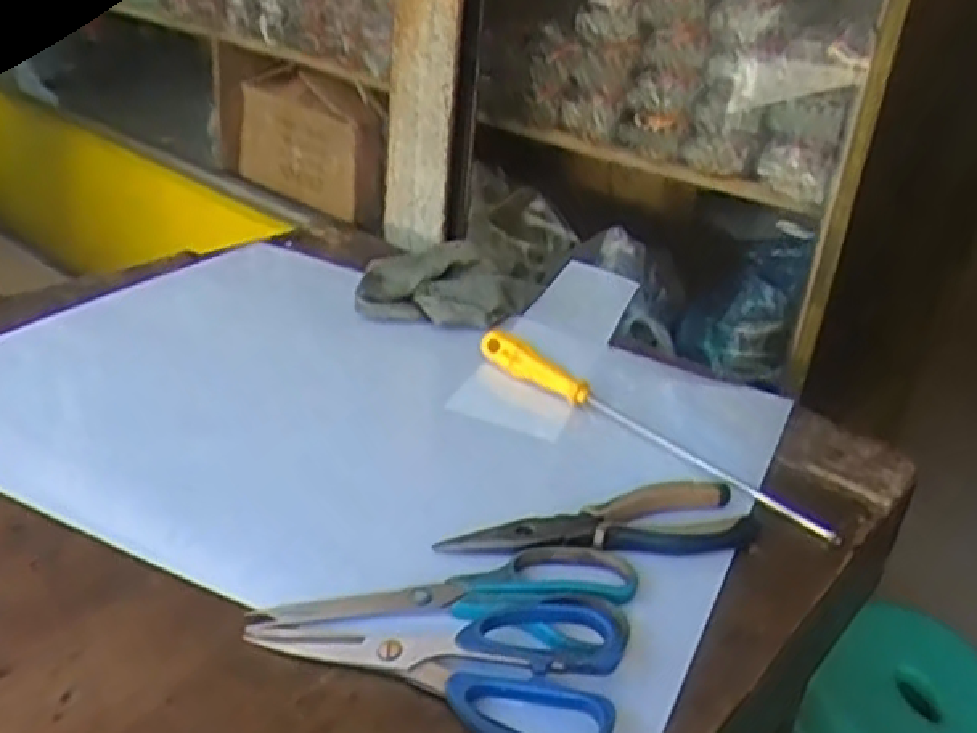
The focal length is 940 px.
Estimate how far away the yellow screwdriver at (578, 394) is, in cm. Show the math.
Opposite edges: (485, 334), (833, 543)
Real size parallel to the image plane ≈ 28.8 cm
Apparent size = √((833 - 485)² + (543 - 334)²) = 406 px
Depth = focal length × real size / apparent size = 940 × 28.8 / 406 = 66.7 cm
